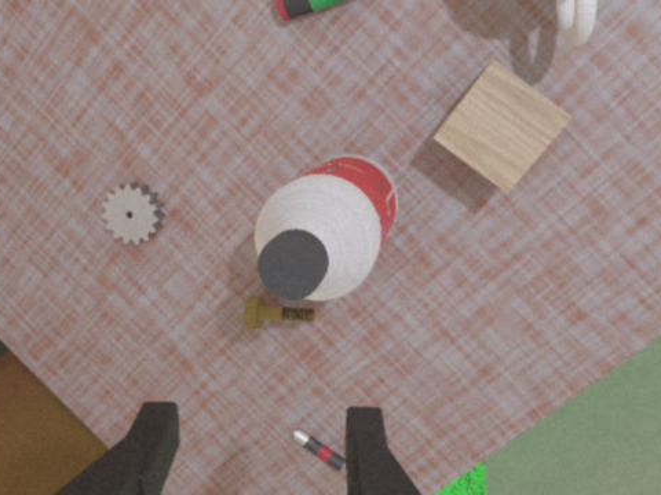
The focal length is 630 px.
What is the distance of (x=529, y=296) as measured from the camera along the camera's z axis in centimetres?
42.4

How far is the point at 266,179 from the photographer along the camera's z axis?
1.441 ft

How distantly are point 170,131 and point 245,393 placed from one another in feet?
0.679

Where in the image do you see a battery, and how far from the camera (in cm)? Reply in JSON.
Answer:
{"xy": [318, 448], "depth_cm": 47.4}

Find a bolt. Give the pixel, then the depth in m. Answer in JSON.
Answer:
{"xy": [263, 312], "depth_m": 0.447}

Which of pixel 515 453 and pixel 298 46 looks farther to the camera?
pixel 515 453

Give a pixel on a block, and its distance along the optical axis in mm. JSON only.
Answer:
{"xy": [501, 125], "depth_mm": 350}

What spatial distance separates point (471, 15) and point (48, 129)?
31.1 cm

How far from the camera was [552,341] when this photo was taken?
1.405 feet

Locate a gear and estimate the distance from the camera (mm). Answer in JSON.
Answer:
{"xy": [134, 212], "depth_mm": 451}

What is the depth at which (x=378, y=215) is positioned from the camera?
33.1 cm

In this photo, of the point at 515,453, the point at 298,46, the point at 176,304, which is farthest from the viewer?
the point at 515,453

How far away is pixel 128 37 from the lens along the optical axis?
43.3 cm

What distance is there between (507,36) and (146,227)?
0.275 m

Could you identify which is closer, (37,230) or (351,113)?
(351,113)

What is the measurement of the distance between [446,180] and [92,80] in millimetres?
260

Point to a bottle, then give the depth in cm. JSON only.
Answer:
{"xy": [325, 228], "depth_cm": 29.4}

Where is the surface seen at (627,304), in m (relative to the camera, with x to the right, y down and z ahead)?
(0.192, 0.037, 0.413)

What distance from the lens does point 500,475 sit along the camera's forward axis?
1.056 metres

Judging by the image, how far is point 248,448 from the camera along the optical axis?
49.8 centimetres

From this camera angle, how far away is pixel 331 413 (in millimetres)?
475

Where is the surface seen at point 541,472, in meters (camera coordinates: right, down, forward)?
(0.324, 0.345, 0.973)
